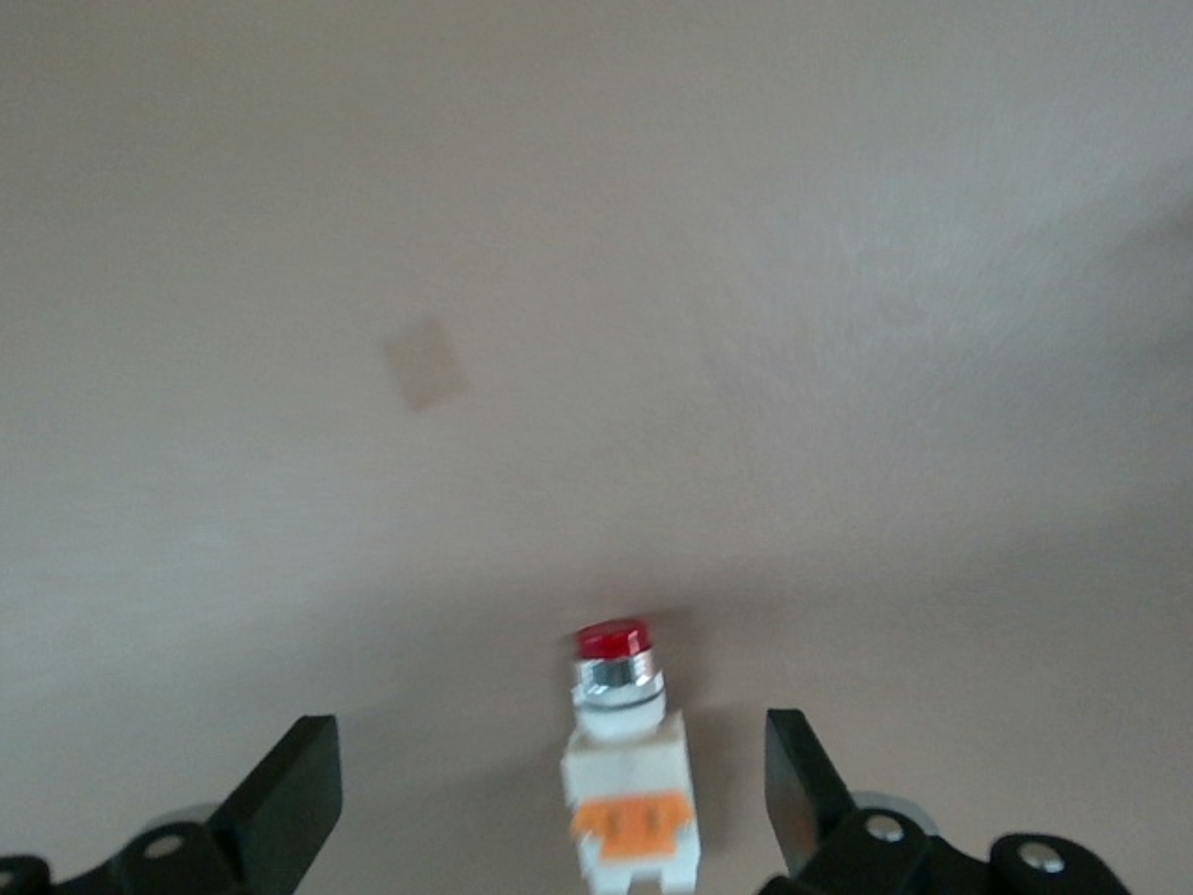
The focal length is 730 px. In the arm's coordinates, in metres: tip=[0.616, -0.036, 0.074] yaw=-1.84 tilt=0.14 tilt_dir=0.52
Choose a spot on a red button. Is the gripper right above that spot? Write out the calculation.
Red button: at (619, 638)
Where the gripper would land: (588, 658)
Gap right in the picture ≈ 0.010 m
Gap up in the picture ≈ 0.006 m
Picture right, in the arm's axes = (cos(yaw), sin(yaw)) = (cos(-1.84), sin(-1.84)) = (-0.266, -0.964)
Picture up, in the arm's axes = (-sin(yaw), cos(yaw)) = (0.964, -0.266)
Move = gap right × picture right + gap up × picture up = 0.010 × (-0.266, -0.964) + 0.006 × (0.964, -0.266) = (0.003, -0.011) m
Goal = tip + move = (0.616, -0.036) + (0.003, -0.011) = (0.619, -0.047) m
Distance to move = √(0.003² + (-0.011)²) = 0.011 m
Lined up (within 0.02 m)? 0.011 < 0.02, so yes
